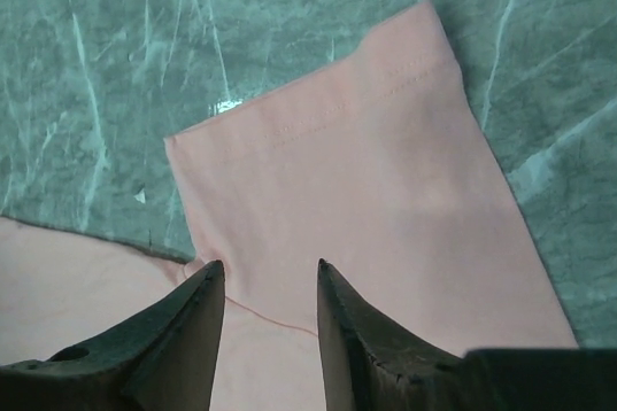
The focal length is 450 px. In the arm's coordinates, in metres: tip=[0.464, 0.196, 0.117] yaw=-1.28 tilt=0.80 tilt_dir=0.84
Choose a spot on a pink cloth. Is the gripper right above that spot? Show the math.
Pink cloth: at (361, 167)
Going straight down, the gripper lands at: (366, 215)
Error right in the picture ≈ -0.003 m
Error up in the picture ≈ 0.025 m
Picture right, in the arm's axes = (cos(yaw), sin(yaw)) = (cos(-1.28), sin(-1.28)) = (0.287, -0.958)
Picture up, in the arm's axes = (-sin(yaw), cos(yaw)) = (0.958, 0.287)
Move = error right × picture right + error up × picture up = -0.003 × (0.287, -0.958) + 0.025 × (0.958, 0.287) = (0.023, 0.010) m
Target = tip + move = (0.464, 0.196) + (0.023, 0.010) = (0.487, 0.206) m
Length of the move = √(0.023² + 0.010²) = 0.025 m
Lined up (within 0.02 m)? 0.025 ≥ 0.02, so no
